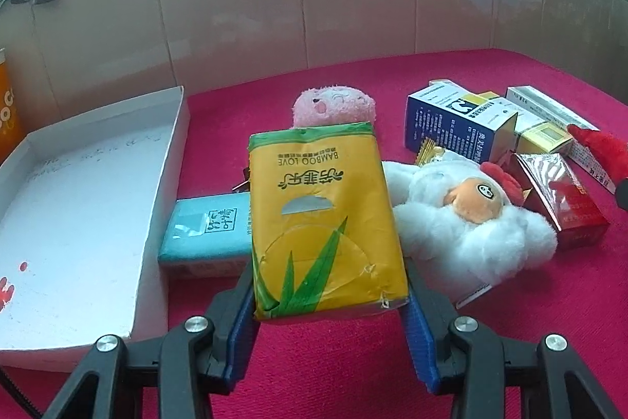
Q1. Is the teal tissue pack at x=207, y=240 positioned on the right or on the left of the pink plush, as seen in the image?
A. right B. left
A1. B.

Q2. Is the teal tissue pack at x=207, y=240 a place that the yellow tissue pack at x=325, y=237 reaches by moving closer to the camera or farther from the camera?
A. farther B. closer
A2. A.

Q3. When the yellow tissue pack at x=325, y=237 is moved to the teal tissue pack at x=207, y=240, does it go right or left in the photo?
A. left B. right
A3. A.

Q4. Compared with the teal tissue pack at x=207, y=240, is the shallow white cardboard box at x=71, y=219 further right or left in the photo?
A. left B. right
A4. A.

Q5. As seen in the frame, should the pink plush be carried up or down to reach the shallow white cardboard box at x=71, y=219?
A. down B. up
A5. A.

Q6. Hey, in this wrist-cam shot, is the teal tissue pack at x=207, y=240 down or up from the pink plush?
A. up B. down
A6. B.

